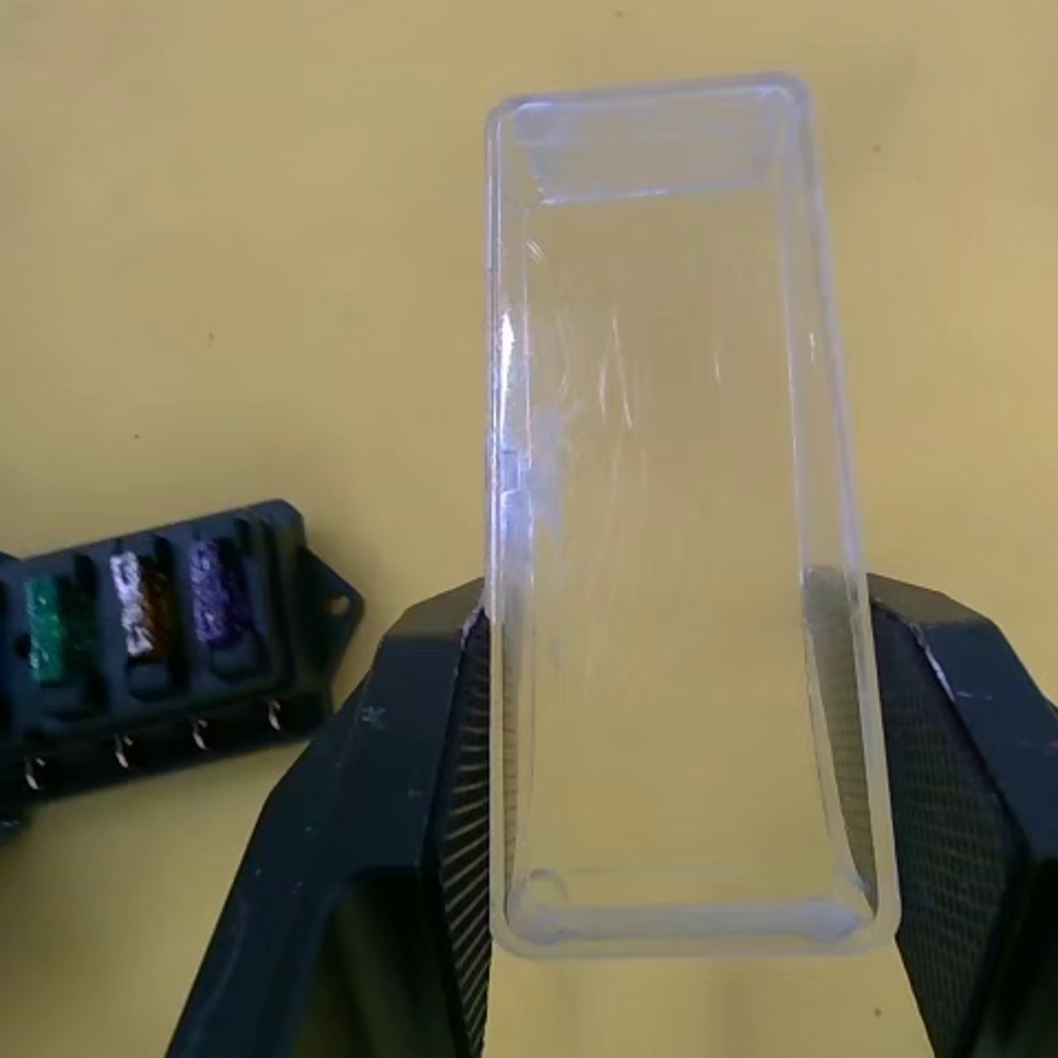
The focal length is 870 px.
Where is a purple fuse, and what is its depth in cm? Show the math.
Location: (217, 578)
Opposite edges: (214, 541), (223, 645)
Size in pixels = sqrt((223 - 214)^2 + (645 - 541)^2) = 104 px
Physical size: about 1.7 cm
Distance = focal length * physical size / size in pixels = 870 * 1.7 / 104 = 14.2 cm
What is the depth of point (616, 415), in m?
0.11
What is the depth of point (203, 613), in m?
0.14
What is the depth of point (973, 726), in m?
0.07
